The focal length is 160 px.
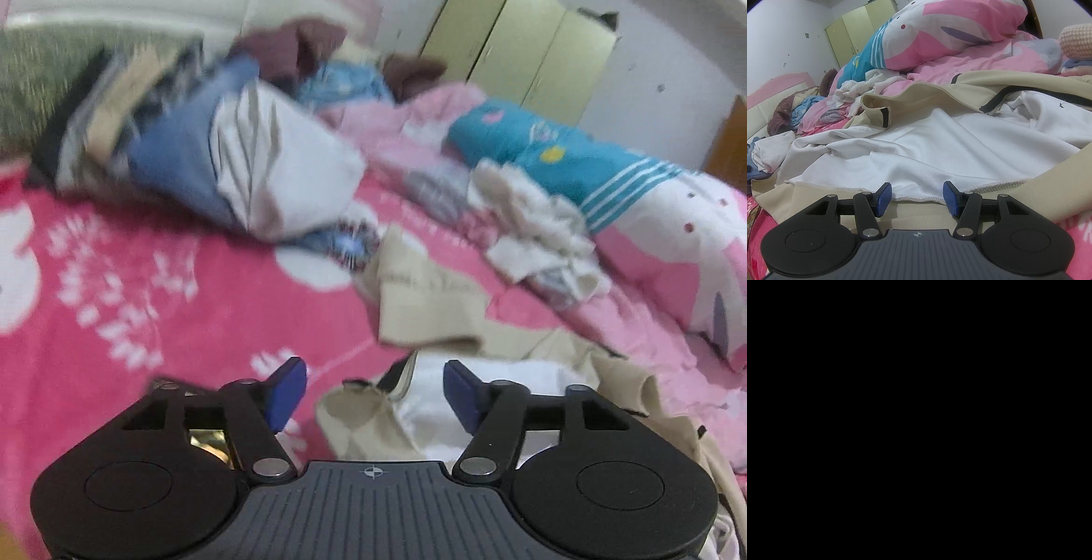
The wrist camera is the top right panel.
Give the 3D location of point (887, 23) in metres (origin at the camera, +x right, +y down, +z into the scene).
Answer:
(-0.143, -0.573, 0.575)

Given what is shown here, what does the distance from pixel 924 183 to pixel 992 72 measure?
257 millimetres

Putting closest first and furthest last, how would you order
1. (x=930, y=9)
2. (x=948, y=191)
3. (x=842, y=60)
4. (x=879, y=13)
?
(x=948, y=191)
(x=930, y=9)
(x=879, y=13)
(x=842, y=60)

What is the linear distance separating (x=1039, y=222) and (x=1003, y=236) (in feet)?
0.075

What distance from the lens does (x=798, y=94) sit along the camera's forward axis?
3.202 ft

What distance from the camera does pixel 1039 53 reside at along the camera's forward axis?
0.354 meters

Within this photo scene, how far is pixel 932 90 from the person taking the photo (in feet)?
1.000

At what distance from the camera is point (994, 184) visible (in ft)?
0.374

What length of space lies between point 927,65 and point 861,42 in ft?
5.535

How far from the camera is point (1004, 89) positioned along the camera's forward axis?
25.0 centimetres

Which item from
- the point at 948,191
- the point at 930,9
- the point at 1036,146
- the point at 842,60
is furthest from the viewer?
the point at 842,60

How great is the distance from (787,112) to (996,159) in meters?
1.184

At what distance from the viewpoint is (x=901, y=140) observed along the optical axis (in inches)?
11.03

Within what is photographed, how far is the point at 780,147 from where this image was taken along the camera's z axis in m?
0.460

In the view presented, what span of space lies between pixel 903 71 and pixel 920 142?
0.559 m

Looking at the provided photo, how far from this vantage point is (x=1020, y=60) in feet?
1.225

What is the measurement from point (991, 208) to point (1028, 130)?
0.386 feet

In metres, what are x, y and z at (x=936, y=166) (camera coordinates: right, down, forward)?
(0.022, 0.023, 0.192)

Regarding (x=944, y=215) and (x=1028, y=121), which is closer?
(x=944, y=215)

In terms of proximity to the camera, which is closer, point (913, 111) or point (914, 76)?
point (913, 111)

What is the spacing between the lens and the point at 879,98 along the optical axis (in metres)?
0.339

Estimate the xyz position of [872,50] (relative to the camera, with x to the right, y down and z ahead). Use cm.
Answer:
(-21.3, -44.6, 62.9)

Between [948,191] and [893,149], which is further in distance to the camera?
[893,149]
